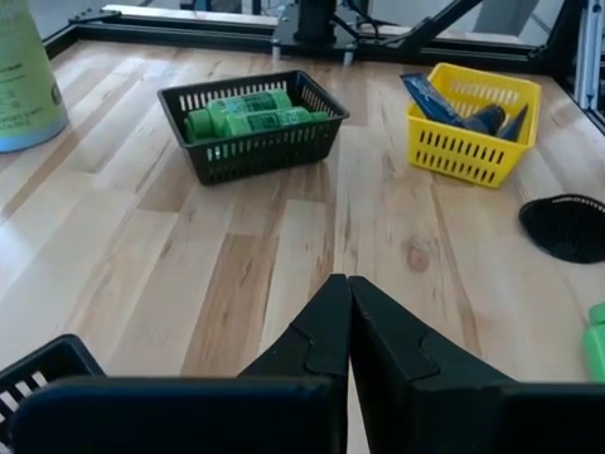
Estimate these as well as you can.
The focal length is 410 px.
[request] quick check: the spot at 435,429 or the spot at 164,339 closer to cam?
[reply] The spot at 435,429.
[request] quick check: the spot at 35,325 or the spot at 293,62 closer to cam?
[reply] The spot at 35,325.
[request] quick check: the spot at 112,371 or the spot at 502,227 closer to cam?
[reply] The spot at 112,371.
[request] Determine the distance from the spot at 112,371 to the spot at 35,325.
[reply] 6.6 centimetres.
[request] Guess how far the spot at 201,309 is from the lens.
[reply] 27.6 centimetres.
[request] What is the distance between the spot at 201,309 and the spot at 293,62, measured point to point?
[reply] 44.6 centimetres.
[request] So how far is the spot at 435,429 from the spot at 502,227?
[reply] 33.8 centimetres.
